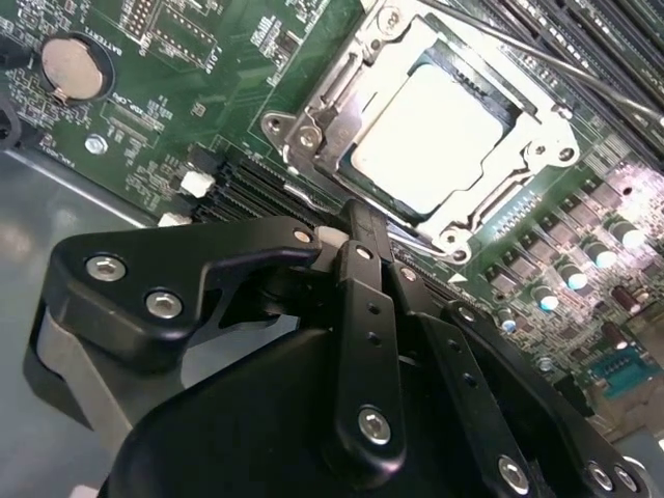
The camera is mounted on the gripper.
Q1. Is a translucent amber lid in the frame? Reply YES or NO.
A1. NO

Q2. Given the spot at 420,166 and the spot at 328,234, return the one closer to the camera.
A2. the spot at 328,234

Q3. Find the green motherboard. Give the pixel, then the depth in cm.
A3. 157,115, 15.3 centimetres

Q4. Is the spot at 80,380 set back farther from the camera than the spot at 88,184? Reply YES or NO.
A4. NO

